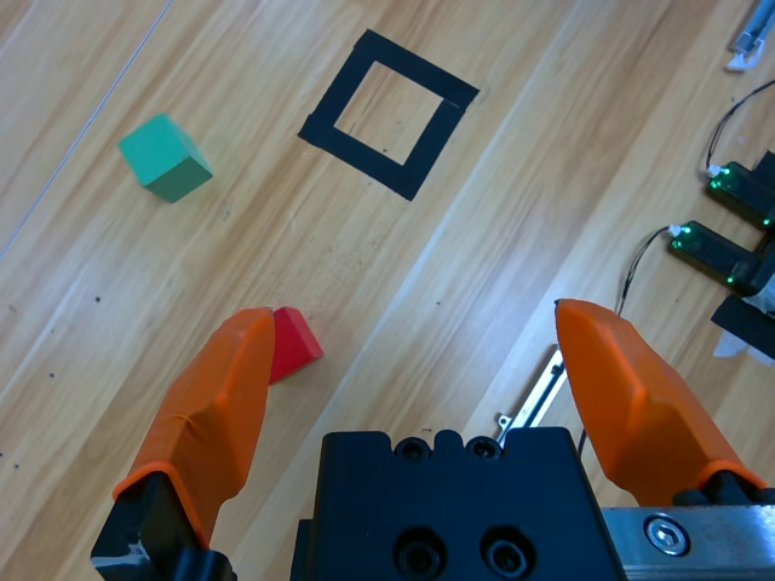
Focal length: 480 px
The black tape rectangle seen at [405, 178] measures 101 millimetres across.
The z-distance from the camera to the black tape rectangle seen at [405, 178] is 359 millimetres.
